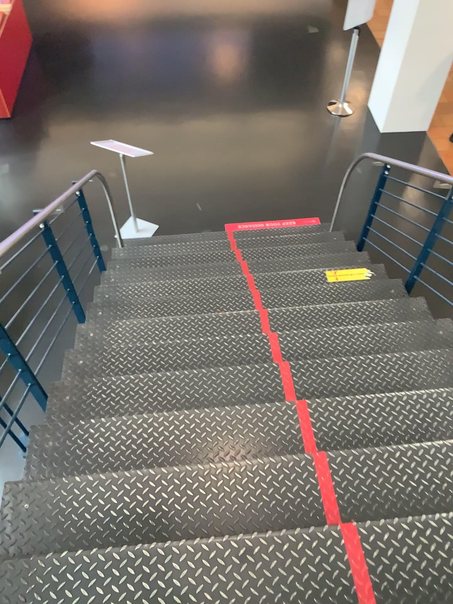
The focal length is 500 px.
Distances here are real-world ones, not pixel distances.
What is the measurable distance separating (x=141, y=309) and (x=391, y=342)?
1.58 meters

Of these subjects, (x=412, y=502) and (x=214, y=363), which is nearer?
(x=412, y=502)

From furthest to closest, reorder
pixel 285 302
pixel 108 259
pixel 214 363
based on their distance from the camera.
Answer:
pixel 108 259 → pixel 285 302 → pixel 214 363

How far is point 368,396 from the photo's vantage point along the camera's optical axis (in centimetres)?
226

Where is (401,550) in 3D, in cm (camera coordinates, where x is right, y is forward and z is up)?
(52, 149, -75)

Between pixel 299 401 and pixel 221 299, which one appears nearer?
pixel 299 401

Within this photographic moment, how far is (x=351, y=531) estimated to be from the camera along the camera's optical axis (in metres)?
1.52

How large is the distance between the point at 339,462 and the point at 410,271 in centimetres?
183

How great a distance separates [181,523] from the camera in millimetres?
1641

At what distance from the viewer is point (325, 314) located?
310 centimetres

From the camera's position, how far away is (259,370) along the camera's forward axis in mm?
2516

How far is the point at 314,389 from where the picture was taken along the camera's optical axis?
2.32m

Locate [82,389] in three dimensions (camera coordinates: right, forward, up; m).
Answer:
(-0.69, 2.43, -0.45)

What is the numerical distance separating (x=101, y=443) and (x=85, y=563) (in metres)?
0.57

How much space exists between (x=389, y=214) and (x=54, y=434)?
2.87 metres

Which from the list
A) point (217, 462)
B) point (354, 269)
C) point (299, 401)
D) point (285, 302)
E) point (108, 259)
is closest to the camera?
point (217, 462)

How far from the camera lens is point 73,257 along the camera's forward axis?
441 cm

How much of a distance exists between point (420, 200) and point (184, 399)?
6.69 feet

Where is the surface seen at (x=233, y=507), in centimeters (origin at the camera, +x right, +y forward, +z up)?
(3, 170, -71)

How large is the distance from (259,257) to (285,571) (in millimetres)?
2981

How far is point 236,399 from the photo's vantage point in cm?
231

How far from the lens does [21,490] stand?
5.74 feet

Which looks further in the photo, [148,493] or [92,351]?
[92,351]
